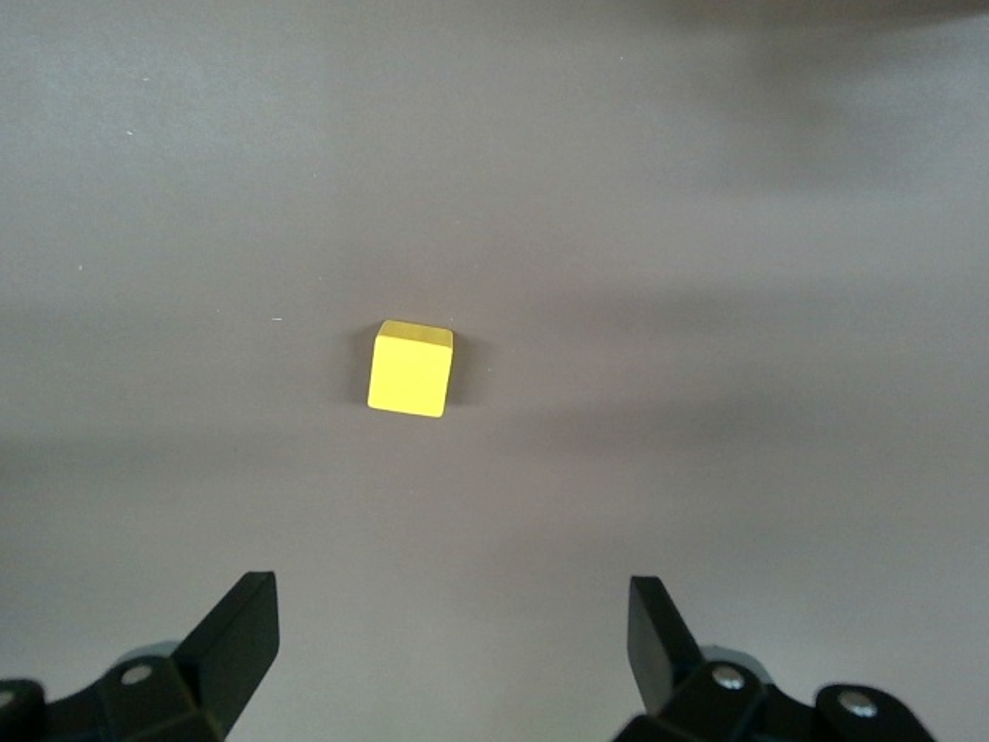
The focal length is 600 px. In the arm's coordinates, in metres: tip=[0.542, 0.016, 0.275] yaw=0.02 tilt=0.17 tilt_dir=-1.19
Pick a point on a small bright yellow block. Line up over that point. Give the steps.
Small bright yellow block: pixel (413, 354)
Where the gripper would land: (455, 352)
Error right in the image ≈ -0.027 m
Error up in the image ≈ 0.012 m
Image right, in the arm's axes = (cos(yaw), sin(yaw)) = (cos(0.02), sin(0.02)) = (1.000, 0.020)
Image up, in the arm's axes = (-sin(yaw), cos(yaw)) = (-0.020, 1.000)
Move = error right · image right + error up · image up = -0.027 · (1.000, 0.020) + 0.012 · (-0.020, 1.000) = (-0.027, 0.011) m
New position = tip + move = (0.542, 0.016) + (-0.027, 0.011) = (0.515, 0.027) m
Distance to move = √((-0.027)² + 0.011²) = 0.029 m
Already lined up (within 0.02 m)? 0.029 ≥ 0.02, so no
